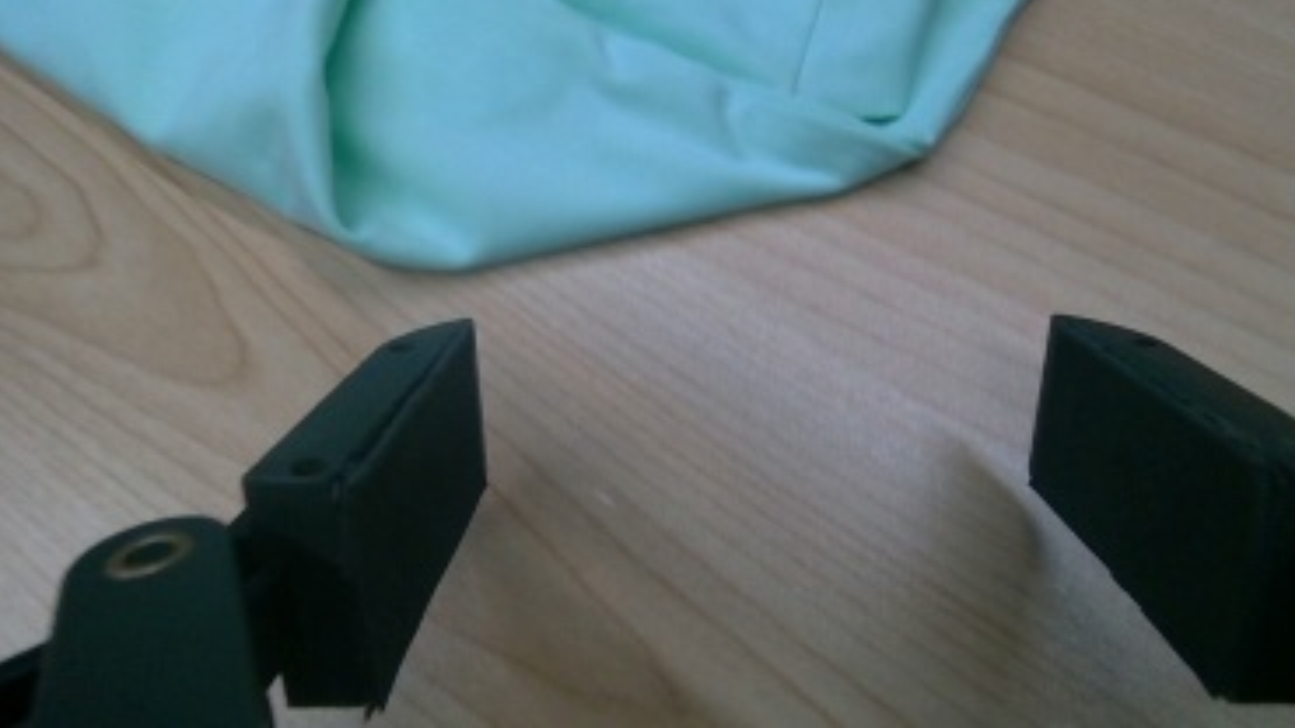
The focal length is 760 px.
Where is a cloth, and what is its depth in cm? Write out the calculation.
Pixel: (523, 61)
Edge pixels: (50, 78), (978, 78)
Apparent span = 978 − 50 = 928 px
Actual span ≈ 17.3 cm
Depth = focal length × actual span ÷ apparent span = 760 × 17.3 ÷ 928 = 14.2 cm
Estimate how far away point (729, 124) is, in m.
0.130
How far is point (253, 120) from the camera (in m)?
0.122
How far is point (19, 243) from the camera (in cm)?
12.7
